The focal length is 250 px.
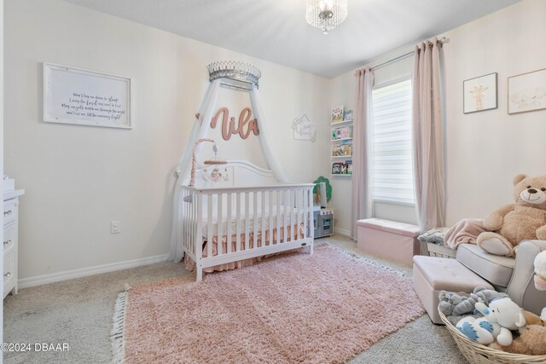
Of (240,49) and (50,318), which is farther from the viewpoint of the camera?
(240,49)

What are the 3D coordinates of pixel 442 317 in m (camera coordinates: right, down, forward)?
(0.90, 0.72, 1.34)

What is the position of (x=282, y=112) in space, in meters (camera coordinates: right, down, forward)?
(0.14, -0.99, 3.58)

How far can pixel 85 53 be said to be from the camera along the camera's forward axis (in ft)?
7.47

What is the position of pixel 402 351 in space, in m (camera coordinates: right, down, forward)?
(0.68, 0.90, 1.34)

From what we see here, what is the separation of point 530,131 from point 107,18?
3.87 metres

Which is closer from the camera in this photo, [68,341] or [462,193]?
[68,341]

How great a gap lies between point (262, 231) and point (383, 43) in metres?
2.50

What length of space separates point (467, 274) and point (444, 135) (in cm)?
157

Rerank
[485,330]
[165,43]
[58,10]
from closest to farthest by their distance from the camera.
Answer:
[485,330] < [58,10] < [165,43]

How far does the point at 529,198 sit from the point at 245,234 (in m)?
2.20

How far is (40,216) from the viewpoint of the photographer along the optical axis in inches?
84.1

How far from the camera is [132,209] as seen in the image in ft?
8.29

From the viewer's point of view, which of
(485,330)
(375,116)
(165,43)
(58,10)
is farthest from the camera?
(375,116)

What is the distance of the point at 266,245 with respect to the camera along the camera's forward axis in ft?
8.51

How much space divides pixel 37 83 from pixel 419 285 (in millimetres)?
3415

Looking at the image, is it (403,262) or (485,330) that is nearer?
(485,330)

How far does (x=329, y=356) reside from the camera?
128 centimetres

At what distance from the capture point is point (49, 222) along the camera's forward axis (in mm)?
2174

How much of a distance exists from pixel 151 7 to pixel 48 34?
881mm

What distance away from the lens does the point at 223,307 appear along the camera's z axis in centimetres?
175

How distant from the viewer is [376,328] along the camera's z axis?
59.4 inches

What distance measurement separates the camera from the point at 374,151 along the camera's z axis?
10.9 feet
